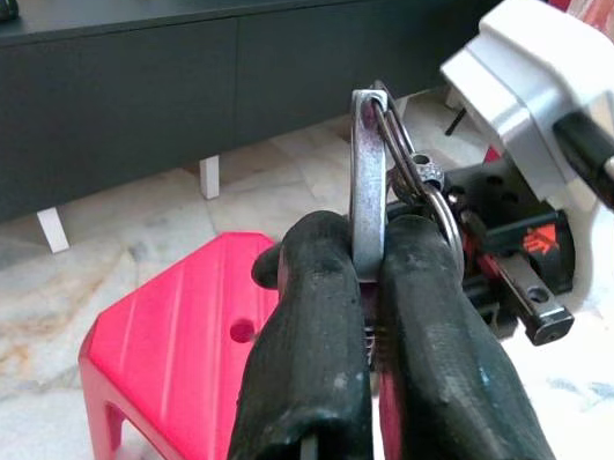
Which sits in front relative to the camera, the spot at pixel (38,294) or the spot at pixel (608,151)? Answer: spot at pixel (608,151)
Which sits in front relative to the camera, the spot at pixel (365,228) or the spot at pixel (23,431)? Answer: spot at pixel (365,228)
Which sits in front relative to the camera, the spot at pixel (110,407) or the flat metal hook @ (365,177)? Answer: flat metal hook @ (365,177)
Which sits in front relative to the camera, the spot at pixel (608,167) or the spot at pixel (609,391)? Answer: spot at pixel (608,167)
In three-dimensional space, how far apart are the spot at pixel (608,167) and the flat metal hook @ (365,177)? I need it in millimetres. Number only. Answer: 57
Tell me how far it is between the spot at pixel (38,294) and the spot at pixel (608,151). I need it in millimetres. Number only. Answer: 1180
